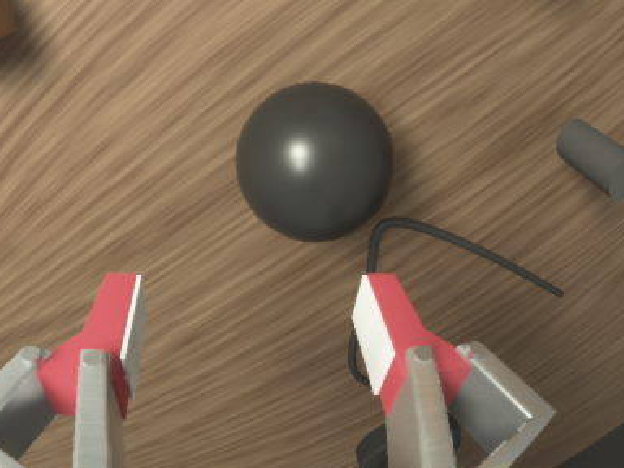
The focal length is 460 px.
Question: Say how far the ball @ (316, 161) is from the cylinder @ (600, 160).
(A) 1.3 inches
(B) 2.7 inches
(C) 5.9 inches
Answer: C

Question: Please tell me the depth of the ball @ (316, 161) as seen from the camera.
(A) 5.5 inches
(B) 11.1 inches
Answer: A

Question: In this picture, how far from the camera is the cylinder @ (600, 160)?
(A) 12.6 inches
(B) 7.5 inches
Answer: B

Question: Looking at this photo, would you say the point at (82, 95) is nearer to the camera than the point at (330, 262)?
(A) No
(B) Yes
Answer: B

